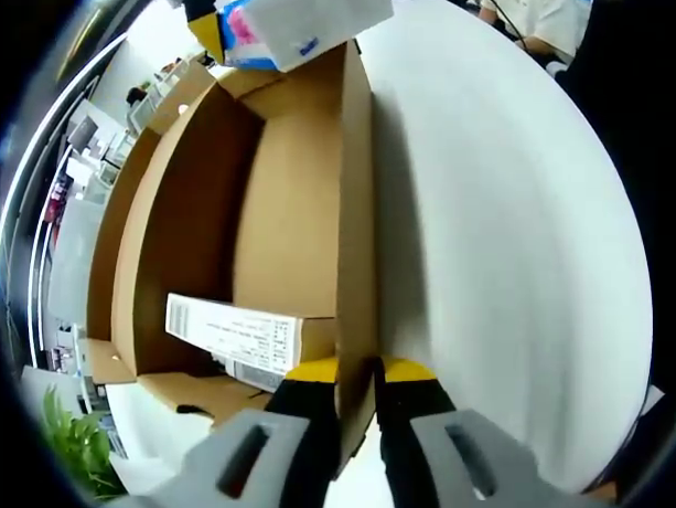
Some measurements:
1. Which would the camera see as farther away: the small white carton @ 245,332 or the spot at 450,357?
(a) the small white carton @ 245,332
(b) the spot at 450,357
b
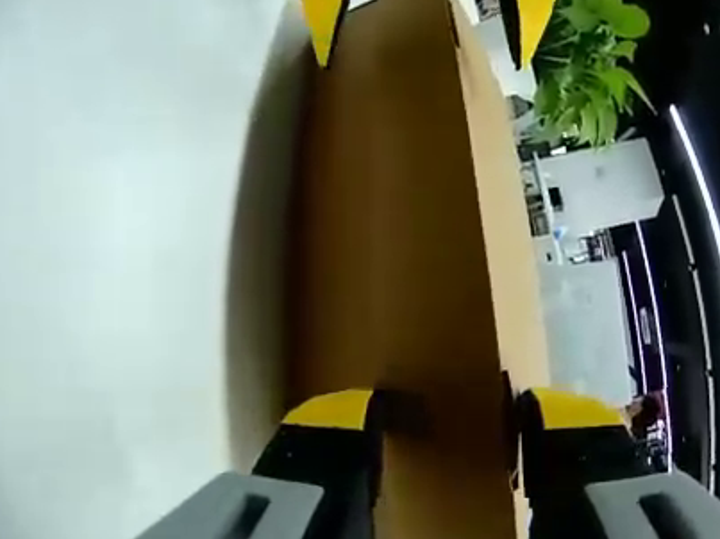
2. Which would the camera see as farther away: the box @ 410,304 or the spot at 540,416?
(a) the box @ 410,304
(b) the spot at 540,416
a
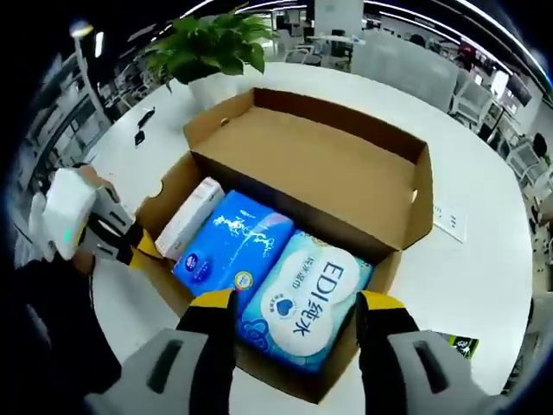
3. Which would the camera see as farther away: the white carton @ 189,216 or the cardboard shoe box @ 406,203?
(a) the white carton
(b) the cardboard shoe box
a
